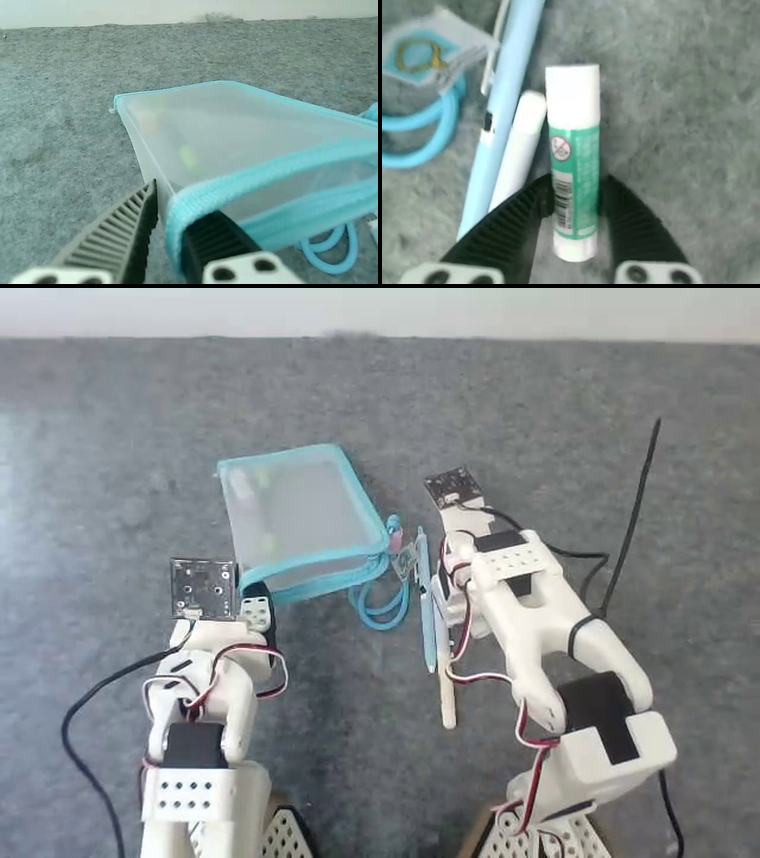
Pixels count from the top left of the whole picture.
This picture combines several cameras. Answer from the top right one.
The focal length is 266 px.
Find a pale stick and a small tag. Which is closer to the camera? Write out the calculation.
Pale stick: at (520, 148), depth: about 10.7 cm
Small tag: at (436, 48), depth: about 7.5 cm
Compare the depths: 7.5 < 10.7
Closer: small tag
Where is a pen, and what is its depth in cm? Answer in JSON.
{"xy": [503, 89], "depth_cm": 10.1}
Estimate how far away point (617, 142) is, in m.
0.11
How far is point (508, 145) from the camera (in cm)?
10.8
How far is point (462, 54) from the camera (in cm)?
8.3
